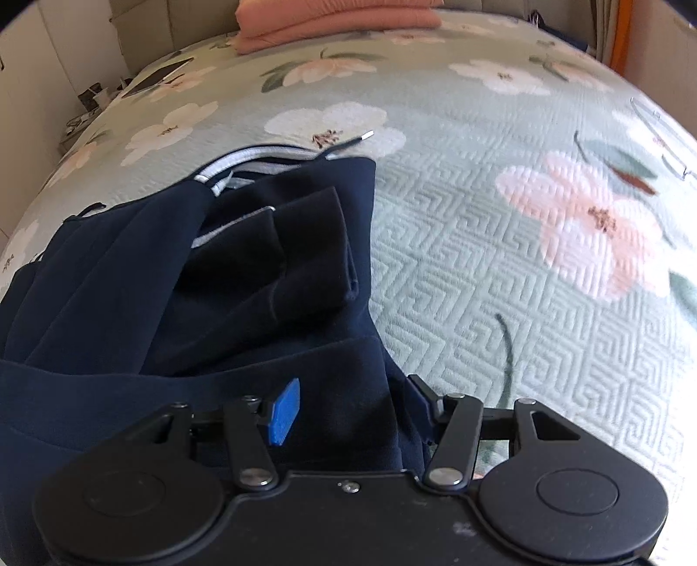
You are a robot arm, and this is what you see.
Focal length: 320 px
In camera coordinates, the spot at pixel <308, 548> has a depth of 4.1 centimeters.
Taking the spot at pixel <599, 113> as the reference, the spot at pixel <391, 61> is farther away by 11.5 centimeters.
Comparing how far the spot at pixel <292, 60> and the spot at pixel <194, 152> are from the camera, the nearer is the spot at pixel <194, 152>.
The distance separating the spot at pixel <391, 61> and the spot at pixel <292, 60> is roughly 22.6 centimeters.
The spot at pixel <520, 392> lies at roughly 18.0 centimeters from the camera.
